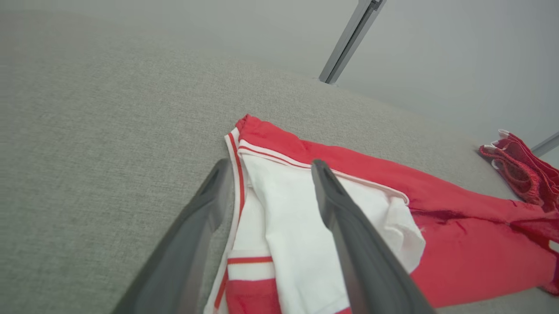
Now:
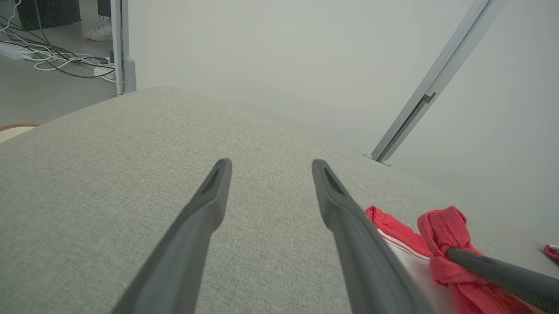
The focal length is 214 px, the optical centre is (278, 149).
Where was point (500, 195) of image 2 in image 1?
[438, 104]
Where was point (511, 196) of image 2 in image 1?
[447, 104]
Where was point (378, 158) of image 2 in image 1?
[327, 80]
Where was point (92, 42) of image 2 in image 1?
out of view
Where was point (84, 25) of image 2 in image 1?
out of view
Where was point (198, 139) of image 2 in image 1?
[69, 77]
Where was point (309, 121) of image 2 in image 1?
[247, 44]
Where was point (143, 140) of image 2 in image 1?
out of view
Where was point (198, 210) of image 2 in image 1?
on the gripper
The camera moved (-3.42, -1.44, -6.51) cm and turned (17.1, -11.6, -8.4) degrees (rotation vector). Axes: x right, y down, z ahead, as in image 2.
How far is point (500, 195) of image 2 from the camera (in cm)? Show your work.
In image 1: (438, 104)
Lens distortion: too large to triangulate
Depth by eye ≈ 71.7 cm
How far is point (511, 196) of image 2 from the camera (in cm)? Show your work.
In image 1: (447, 104)
Lens distortion: too large to triangulate
Depth by eye ≈ 70.7 cm
